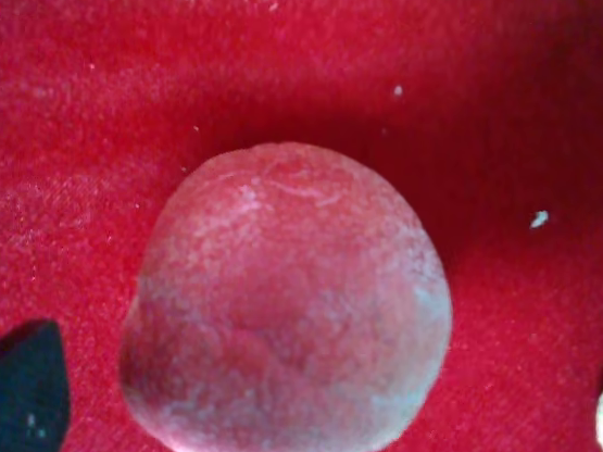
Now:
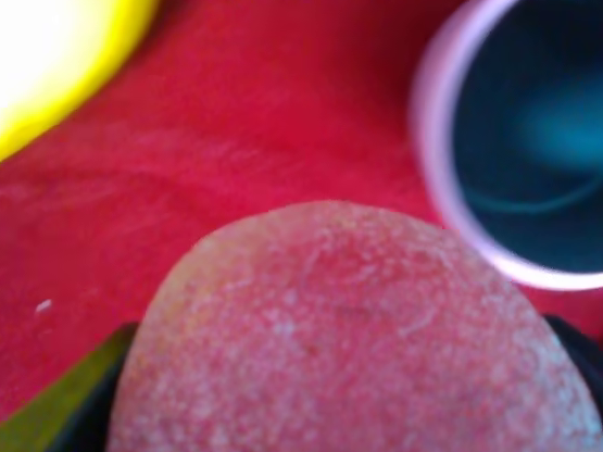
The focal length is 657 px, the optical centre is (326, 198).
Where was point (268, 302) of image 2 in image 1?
moved
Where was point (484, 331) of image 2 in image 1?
moved
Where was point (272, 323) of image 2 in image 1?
moved
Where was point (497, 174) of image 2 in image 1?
out of view
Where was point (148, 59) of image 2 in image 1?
out of view
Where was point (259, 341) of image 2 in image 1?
moved
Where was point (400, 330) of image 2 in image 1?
moved
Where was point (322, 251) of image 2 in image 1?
moved
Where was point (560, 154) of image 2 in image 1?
out of view
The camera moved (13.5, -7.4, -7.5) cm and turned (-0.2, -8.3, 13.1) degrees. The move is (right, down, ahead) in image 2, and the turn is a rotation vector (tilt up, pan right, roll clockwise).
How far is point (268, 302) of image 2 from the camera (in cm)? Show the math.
In image 1: it moved, so can't triangulate
Depth ≈ 7.5 cm
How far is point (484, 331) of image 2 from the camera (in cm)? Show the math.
In image 1: it moved, so can't triangulate
Depth ≈ 7.5 cm
